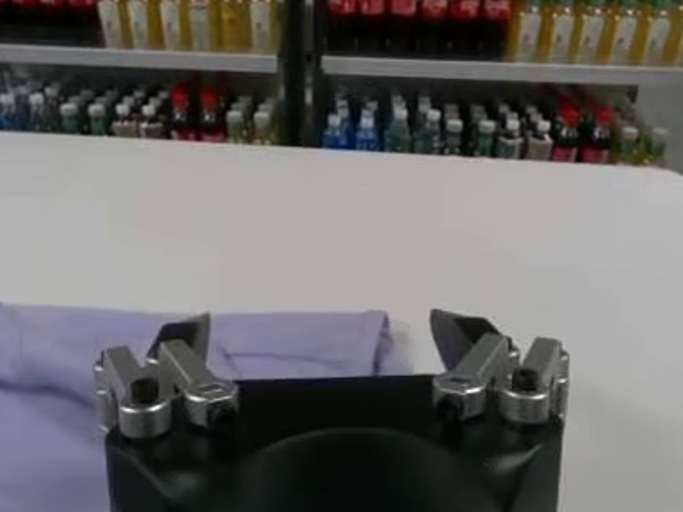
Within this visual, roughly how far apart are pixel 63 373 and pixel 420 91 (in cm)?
140.8

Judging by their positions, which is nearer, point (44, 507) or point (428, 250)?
point (44, 507)

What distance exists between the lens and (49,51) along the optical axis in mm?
1358

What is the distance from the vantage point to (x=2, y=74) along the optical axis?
1.649 metres

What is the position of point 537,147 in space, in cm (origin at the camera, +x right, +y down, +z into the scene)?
(48.1, -26.7, 141.9)

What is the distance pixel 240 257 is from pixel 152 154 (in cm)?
23.5

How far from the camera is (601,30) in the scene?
4.295 ft

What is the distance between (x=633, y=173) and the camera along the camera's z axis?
604mm

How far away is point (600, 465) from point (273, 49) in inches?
49.64

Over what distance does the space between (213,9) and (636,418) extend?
1.301 m

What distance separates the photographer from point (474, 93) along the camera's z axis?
1614 millimetres

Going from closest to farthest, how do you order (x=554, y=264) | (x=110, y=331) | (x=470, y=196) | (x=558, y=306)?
(x=110, y=331) < (x=558, y=306) < (x=554, y=264) < (x=470, y=196)

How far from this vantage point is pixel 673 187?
1.884ft

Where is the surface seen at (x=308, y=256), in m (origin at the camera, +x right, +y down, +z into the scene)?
(-0.025, 0.000, 0.442)

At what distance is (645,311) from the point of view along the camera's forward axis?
395 mm

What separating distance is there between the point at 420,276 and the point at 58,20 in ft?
4.367

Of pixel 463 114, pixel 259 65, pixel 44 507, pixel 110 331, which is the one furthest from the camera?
pixel 463 114

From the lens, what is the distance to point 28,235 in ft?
1.503

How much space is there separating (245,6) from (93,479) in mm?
1267

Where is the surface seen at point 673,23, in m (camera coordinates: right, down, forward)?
(0.752, -0.527, 1.295)

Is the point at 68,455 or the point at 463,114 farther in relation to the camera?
the point at 463,114

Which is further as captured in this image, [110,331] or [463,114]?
[463,114]

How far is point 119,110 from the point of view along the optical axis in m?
1.441
